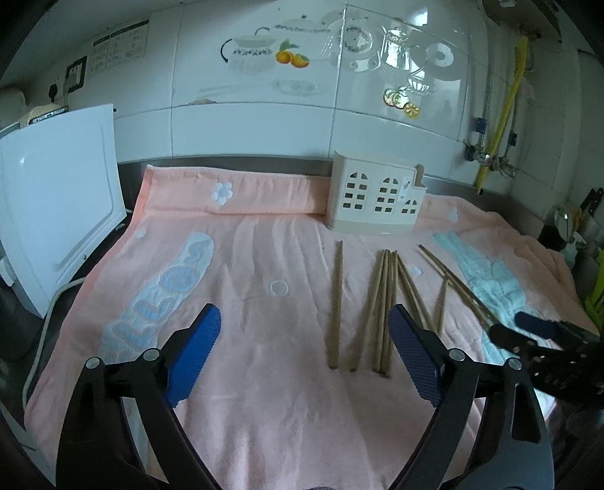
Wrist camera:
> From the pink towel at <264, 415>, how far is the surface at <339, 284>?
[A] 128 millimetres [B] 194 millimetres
B
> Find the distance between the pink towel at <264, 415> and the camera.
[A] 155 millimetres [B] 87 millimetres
A
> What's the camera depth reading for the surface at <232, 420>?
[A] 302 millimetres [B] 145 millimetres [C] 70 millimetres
B
